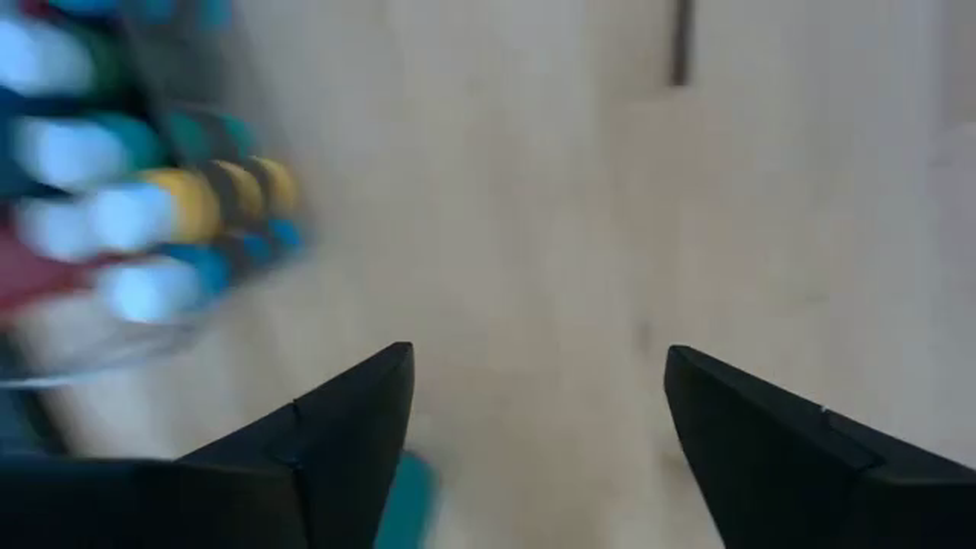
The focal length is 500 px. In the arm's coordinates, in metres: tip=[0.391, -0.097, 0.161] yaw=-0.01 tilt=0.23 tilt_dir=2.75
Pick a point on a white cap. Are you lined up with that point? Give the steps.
White cap: at (147, 288)
Spot straight below the gripper: (578, 235)
Error right in the picture ~ -0.182 m
Error up in the picture ~ -0.013 m
Picture right, in the arm's axes = (cos(yaw), sin(yaw)) = (cos(-0.01), sin(-0.01)) = (1.000, -0.010)
Picture up, in the arm's axes = (-sin(yaw), cos(yaw)) = (0.010, 1.000)
Move = error right * picture right + error up * picture up = -0.182 * (1.000, -0.010) + (-0.013) * (0.010, 1.000) = (-0.182, -0.011) m
Target = tip + move = (0.391, -0.097) + (-0.182, -0.011) = (0.209, -0.108) m
Length of the move = sqrt((-0.182)**2 + (-0.011)**2) = 0.182 m
Lined up (within 0.02 m)? 0.182 >= 0.02, so no
